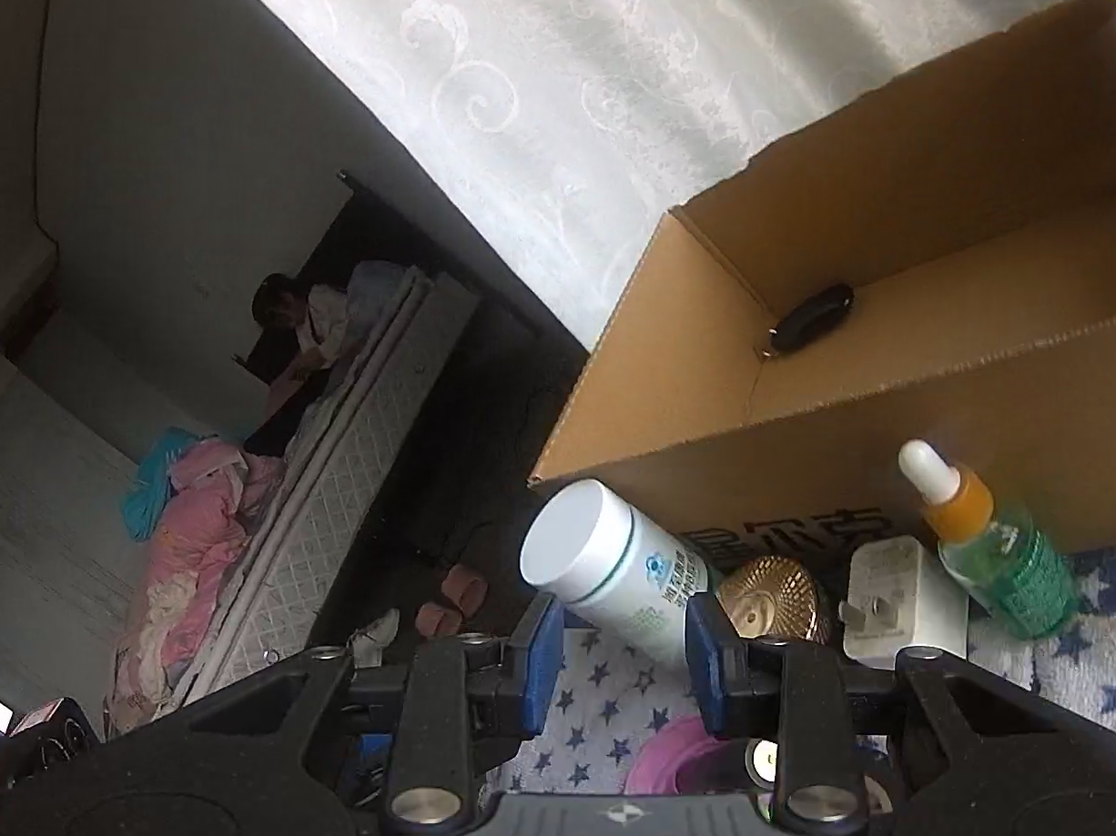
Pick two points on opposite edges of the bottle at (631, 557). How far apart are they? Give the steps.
Real span ≈ 4.8 cm
Edges: (590, 621), (654, 523)
Span in the image = sqrt((654 - 590)^2 + (621 - 523)^2) = 117 px
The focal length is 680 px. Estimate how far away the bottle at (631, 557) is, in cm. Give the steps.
Depth = focal length * real span / span in the image = 680 * 4.8 / 117 = 27.9 cm
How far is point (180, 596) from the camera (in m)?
1.795
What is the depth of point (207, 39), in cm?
169.6
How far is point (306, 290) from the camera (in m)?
2.474
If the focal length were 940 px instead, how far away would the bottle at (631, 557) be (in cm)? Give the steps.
Depth = focal length * real span / span in the image = 940 * 4.8 / 117 = 38.6 cm
